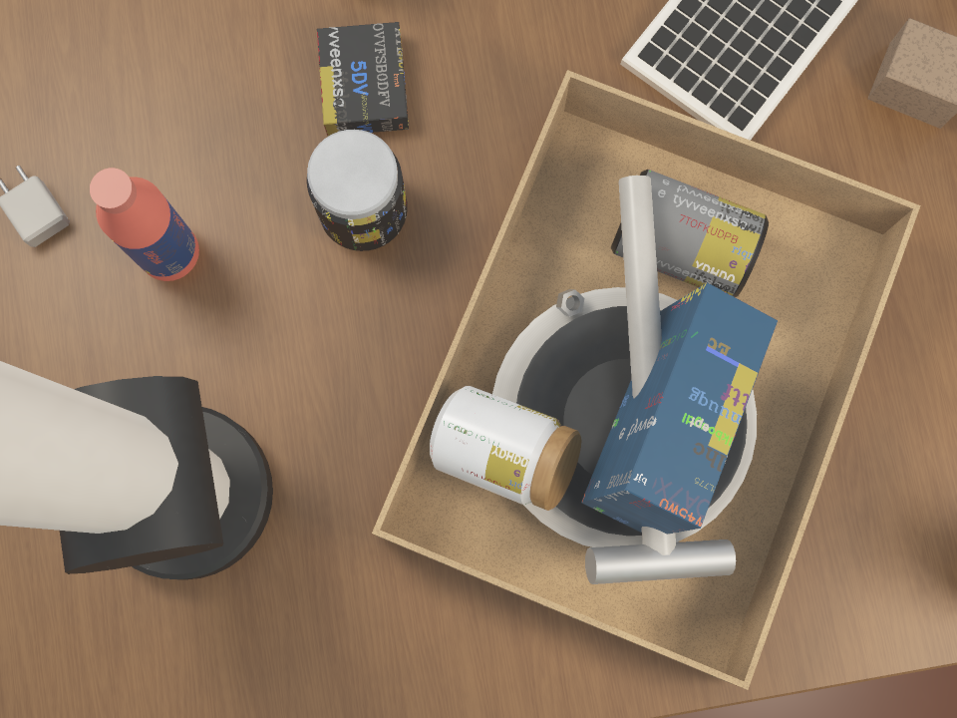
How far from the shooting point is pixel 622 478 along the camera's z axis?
855mm

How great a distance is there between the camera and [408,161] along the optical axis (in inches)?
41.00

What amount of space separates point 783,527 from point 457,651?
0.278 m

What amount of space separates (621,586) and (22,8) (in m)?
0.718

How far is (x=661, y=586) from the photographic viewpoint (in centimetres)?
97.3

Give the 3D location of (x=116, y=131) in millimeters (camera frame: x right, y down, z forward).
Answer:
(-313, -196, 1045)

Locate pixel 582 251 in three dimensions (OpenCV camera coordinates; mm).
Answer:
(88, -91, 1024)

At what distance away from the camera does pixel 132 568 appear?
0.977 metres

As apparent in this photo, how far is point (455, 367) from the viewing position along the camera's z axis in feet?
3.255

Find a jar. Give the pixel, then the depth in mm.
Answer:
[504, 448], 896 mm

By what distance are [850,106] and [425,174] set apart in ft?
1.227

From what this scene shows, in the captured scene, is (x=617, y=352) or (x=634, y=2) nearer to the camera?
(x=617, y=352)

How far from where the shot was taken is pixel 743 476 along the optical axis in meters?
0.969

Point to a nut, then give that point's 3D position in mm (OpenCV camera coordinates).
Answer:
[577,302], at (81, -46, 989)

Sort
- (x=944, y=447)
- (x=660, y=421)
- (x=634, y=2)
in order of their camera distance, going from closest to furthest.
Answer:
(x=660, y=421), (x=944, y=447), (x=634, y=2)

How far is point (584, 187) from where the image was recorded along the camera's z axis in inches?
40.73

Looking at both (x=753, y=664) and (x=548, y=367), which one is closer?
(x=753, y=664)

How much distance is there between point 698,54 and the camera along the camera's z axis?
3.420ft

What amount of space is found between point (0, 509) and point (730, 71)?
0.717 meters
